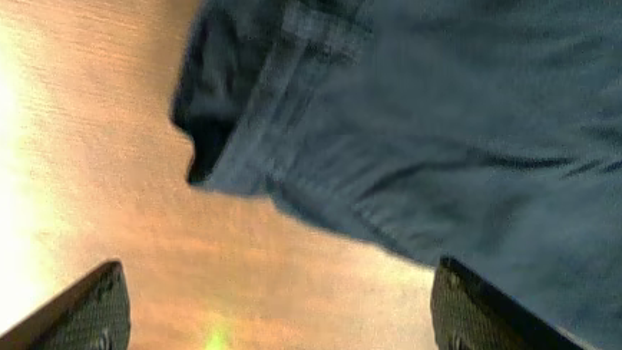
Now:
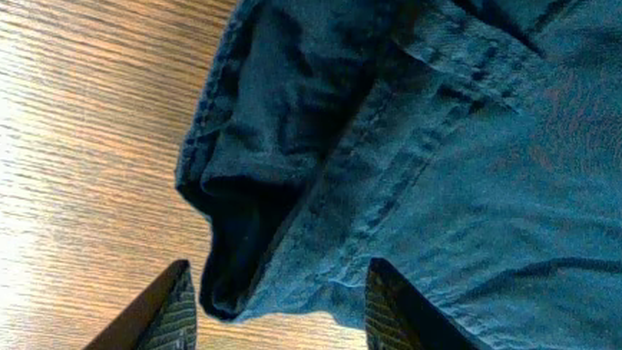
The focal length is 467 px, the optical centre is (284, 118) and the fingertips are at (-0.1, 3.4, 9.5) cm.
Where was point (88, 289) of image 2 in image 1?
[110, 217]
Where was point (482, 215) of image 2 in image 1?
[360, 133]
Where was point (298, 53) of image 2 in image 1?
[234, 36]
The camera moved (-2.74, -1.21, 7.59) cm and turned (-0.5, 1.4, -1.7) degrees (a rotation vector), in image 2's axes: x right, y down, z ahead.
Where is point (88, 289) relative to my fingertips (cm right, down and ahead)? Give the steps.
Same point in image 1: (110, 217)
Lens distortion: small
Without the rotation = (110, 217) rotated by (0.5, -1.4, 1.7) degrees = (94, 208)
Parallax in y = 208 - 289 = -81 px
Pixels from centre = 208 - 118 = 90 px
Depth = (focal length * move down - pixels from centre * move ahead) / parallax = (467 * (-1.21) - 90 * 7.59) / (-81) = (-565.07 - 683.1) / (-81) = -1248.17 / (-81) = 15.4 cm
Right of the camera = (x - centre x) * depth / focal length = (88 - 284) * 15.4 / 467 = -6.5 cm
Down from the camera = (y - centre y) * depth / focal length = (289 - 118) * 15.4 / 467 = 5.6 cm
Offset = (right, down, depth) - fingertips = (-6.5, 5.6, 15.4) - (-0.1, 3.4, 9.5) = (-6.4, 2.2, 5.9) cm
Between the fingers? no
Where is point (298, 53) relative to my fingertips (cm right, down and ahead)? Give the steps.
Same point in image 1: (234, 36)
Lens distortion: small
Without the rotation = (234, 36) rotated by (0.5, -1.4, 1.7) degrees = (225, 30)
Parallax in x = 225 - 298 = -73 px
Pixels from centre = 225 - 284 = -59 px
Depth = (focal length * move right - pixels from centre * move ahead) / parallax = (467 * (-2.74) - (-59) * 7.59) / (-73) = (-1279.58 - (-447.81)) / (-73) = -831.77 / (-73) = 11.4 cm
Right of the camera = (x - centre x) * depth / focal length = (298 - 284) * 11.4 / 467 = 0.3 cm
Down from the camera = (y - centre y) * depth / focal length = (53 - 118) * 11.4 / 467 = -1.6 cm
Offset = (right, down, depth) - fingertips = (0.3, -1.6, 11.4) - (-0.1, 3.4, 9.5) = (0.4, -5.0, 1.9) cm
Between the fingers? no
